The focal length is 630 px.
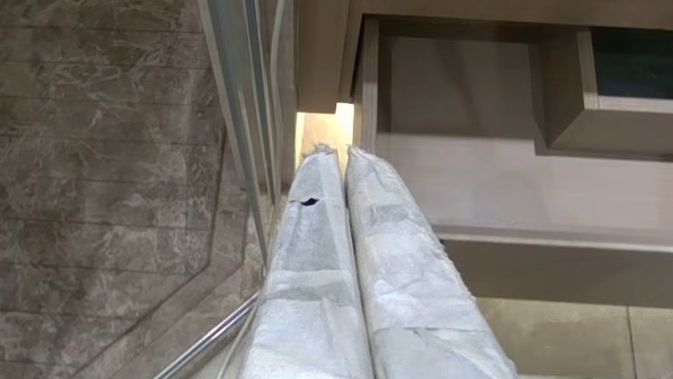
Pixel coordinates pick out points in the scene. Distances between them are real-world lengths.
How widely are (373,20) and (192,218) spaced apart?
414mm

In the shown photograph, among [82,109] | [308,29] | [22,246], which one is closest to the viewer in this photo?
[308,29]

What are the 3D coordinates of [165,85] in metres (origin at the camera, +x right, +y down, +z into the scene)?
(-0.280, -0.170, 0.991)

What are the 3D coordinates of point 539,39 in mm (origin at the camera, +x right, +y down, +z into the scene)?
(246, -186, 793)

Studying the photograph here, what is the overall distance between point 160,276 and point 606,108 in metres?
0.608

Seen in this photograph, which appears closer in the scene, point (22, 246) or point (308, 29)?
point (308, 29)

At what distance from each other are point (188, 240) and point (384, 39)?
0.397 m

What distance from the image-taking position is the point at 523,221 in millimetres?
765

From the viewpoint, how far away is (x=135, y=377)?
816 mm

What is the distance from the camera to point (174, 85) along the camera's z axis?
3.256ft

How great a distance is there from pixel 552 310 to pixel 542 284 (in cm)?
25.4

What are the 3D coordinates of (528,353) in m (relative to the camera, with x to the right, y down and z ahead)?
(0.267, 0.230, 0.901)

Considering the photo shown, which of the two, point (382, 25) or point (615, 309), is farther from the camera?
point (615, 309)

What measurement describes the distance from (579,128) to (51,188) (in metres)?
0.726

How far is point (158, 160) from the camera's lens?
0.943m

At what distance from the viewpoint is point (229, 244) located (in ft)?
2.991

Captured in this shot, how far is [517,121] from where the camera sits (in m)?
0.796

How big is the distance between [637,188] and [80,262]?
0.745 m

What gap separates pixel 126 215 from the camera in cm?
90.5

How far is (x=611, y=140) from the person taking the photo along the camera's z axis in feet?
2.514

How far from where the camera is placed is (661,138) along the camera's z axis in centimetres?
76.7

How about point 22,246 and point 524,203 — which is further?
point 22,246

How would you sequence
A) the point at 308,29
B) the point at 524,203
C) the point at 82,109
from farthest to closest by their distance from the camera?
the point at 82,109 > the point at 524,203 > the point at 308,29
